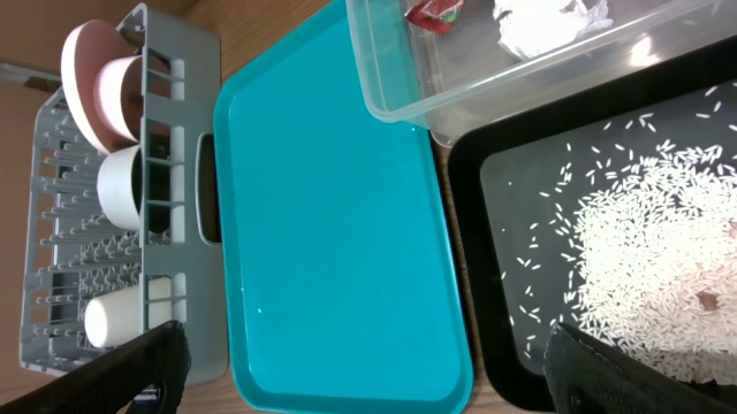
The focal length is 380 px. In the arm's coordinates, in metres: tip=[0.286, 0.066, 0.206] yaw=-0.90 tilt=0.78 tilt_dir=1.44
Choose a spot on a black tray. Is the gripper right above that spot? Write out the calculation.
Black tray: at (705, 68)
Going straight down, the gripper lands at: (534, 279)
Error right in the picture ≈ 0.097 m
Error up in the picture ≈ 0.122 m
Picture right, in the arm's axes = (cos(yaw), sin(yaw)) = (cos(-0.90), sin(-0.90)) = (0.622, -0.783)
Picture up, in the arm's axes = (-sin(yaw), cos(yaw)) = (0.783, 0.622)
Move = error right × picture right + error up × picture up = 0.097 × (0.622, -0.783) + 0.122 × (0.783, 0.622) = (0.156, 0.000) m
Goal = tip + move = (0.286, 0.066) + (0.156, 0.000) = (0.442, 0.066) m
Length of the move = √(0.156² + 0.000²) = 0.156 m
Lined up (within 0.02 m)? 0.156 ≥ 0.02, so no
